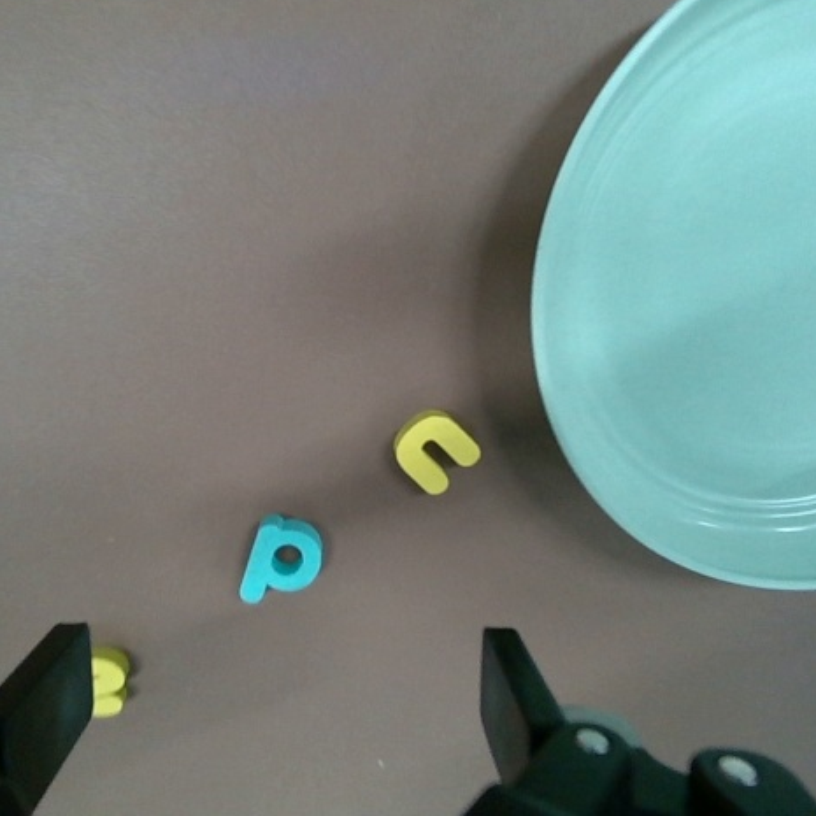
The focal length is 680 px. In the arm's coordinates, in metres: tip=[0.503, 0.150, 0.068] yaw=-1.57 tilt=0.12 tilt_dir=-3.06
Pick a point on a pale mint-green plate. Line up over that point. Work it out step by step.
Pale mint-green plate: pixel (713, 293)
Spot straight below the gripper: (301, 525)
Offset right in the image ≈ 0.135 m
Offset up in the image ≈ 0.076 m
Image right, in the arm's axes = (cos(yaw), sin(yaw)) = (cos(-1.57), sin(-1.57)) = (0.001, -1.000)
Image up, in the arm's axes = (-sin(yaw), cos(yaw)) = (1.000, 0.001)
Move = offset right × image right + offset up × image up = 0.135 × (0.001, -1.000) + 0.076 × (1.000, 0.001) = (0.076, -0.135) m
Goal = tip + move = (0.503, 0.150) + (0.076, -0.135) = (0.579, 0.015) m
Length of the move = √(0.076² + (-0.135)²) = 0.155 m
Lined up before the move (within 0.02 m)? 0.155 ≥ 0.02, so no
